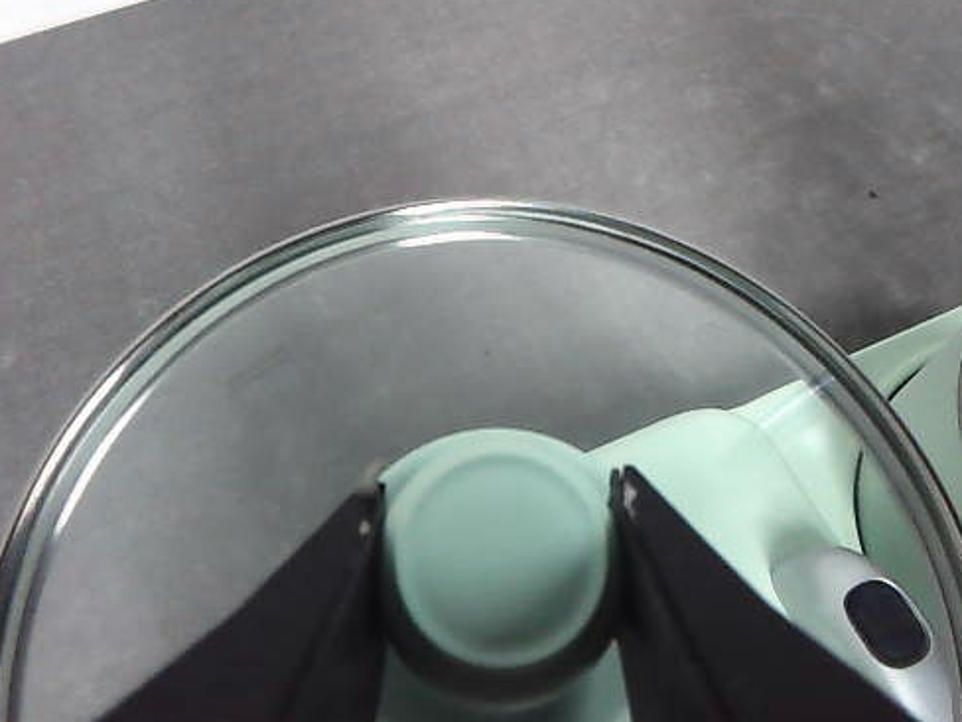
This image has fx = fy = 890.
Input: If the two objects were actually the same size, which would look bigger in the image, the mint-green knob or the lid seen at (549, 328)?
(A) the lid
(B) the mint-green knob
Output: (B)
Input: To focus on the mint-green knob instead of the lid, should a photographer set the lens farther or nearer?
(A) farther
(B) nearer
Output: (B)
